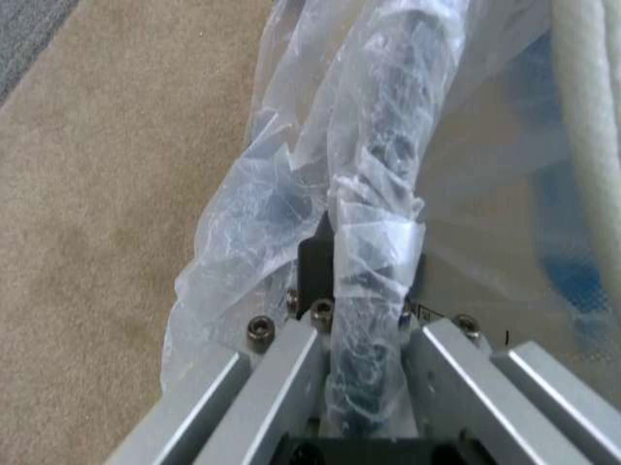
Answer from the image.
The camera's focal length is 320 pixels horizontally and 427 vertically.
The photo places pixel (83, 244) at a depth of 0.40 meters.
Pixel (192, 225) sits 0.40 meters from the camera.
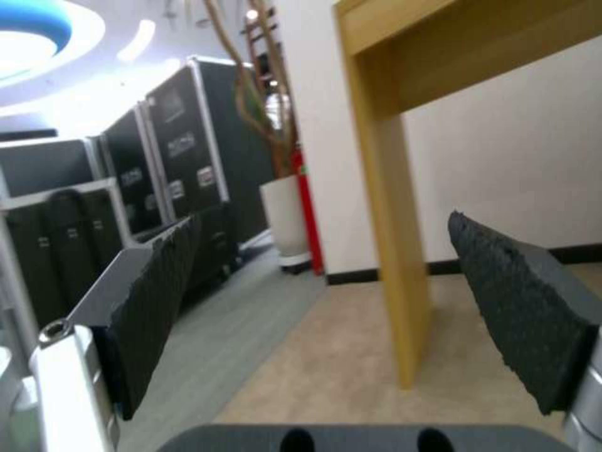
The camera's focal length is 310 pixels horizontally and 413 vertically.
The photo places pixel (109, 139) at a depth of 3.24 meters.
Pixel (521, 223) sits 1.21 meters from the camera.
